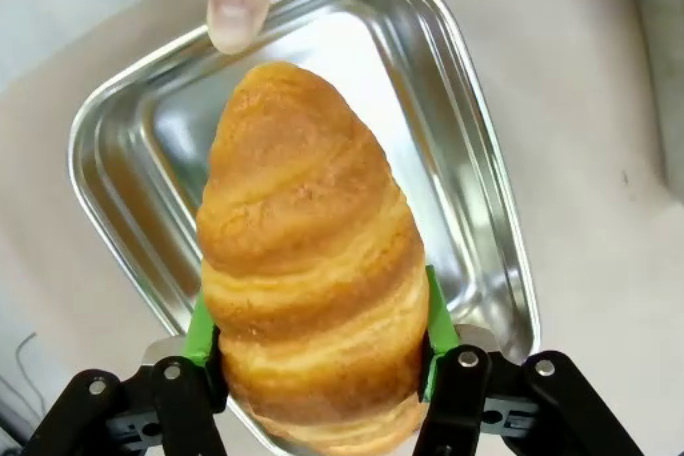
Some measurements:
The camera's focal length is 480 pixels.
- What does the bread measure across?
- 5.3 centimetres
